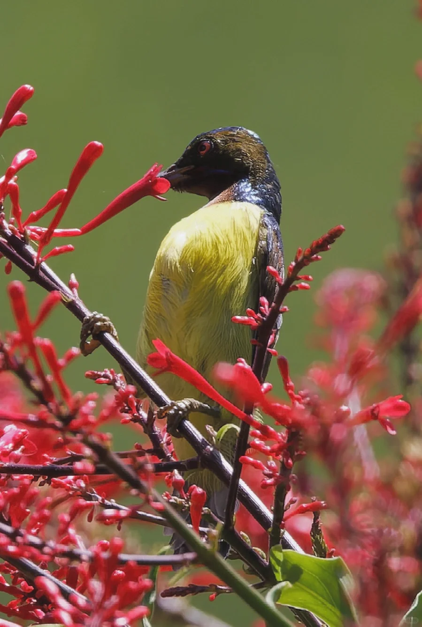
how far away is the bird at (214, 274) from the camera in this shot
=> 305 mm
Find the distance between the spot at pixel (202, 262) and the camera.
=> 305 mm
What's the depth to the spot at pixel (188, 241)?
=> 309 mm
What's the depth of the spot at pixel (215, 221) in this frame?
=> 318 mm
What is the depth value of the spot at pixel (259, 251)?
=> 321 mm
